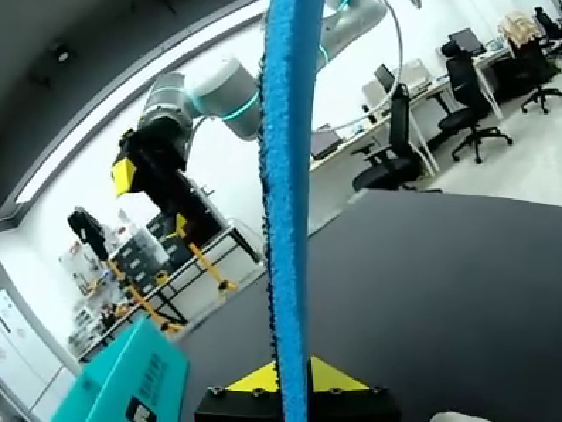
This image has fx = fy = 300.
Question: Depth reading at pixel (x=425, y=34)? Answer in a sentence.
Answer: The photo places pixel (x=425, y=34) at a depth of 326.6 centimeters.

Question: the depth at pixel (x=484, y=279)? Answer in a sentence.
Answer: The distance between the lens and pixel (x=484, y=279) is 29.8 centimeters.

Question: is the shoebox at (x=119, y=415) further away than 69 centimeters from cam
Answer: Nope

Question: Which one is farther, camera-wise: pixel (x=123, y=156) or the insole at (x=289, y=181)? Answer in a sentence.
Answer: Given pixel (x=123, y=156) and the insole at (x=289, y=181), the farther one from the lens is pixel (x=123, y=156).

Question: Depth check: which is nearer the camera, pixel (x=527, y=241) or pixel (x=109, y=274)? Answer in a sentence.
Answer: In the comparison between pixel (x=527, y=241) and pixel (x=109, y=274), the closer to the camera is pixel (x=527, y=241).

